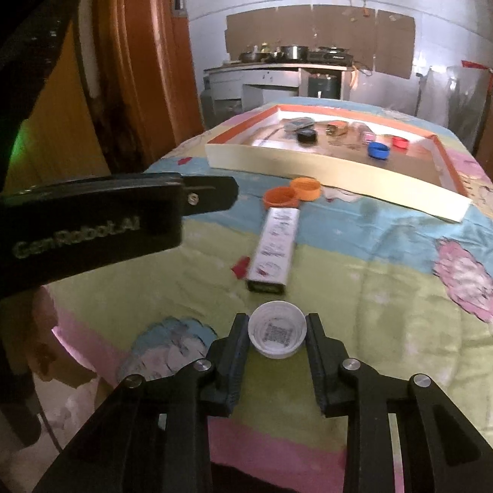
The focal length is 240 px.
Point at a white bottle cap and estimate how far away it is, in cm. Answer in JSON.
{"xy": [278, 324], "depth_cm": 12.0}
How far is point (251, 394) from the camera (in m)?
0.108
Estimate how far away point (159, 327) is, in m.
0.134
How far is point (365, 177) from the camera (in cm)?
20.4
